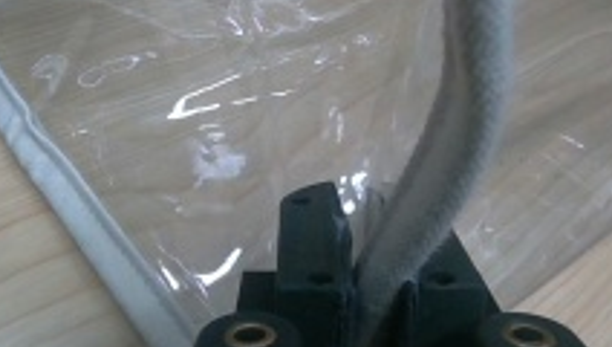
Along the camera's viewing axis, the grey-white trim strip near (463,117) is 7.9 cm out.
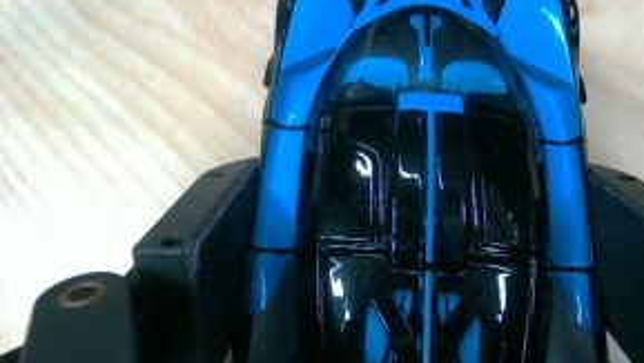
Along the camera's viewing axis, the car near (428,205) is 7.1 cm out.
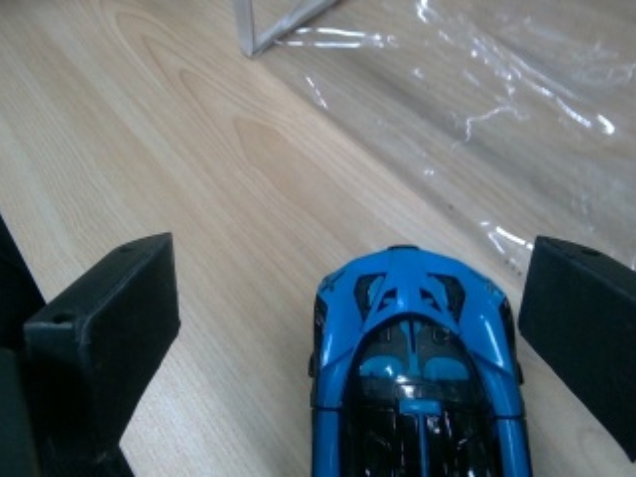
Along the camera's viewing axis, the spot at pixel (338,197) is 20.4 cm out.
